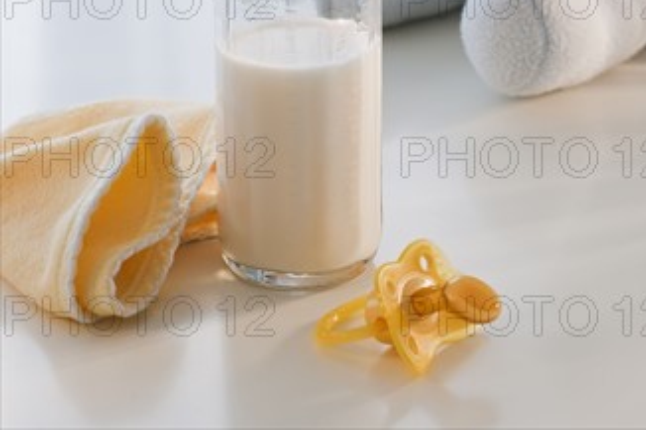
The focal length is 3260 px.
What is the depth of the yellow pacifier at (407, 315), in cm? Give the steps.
Opposite edges: (322, 346), (441, 252)
True span: about 5.4 cm
Apparent span = sqrt((441 - 322)^2 + (346 - 252)^2) = 152 px
Depth = focal length * true span / apparent span = 3260 * 5.4 / 152 = 115.8 cm
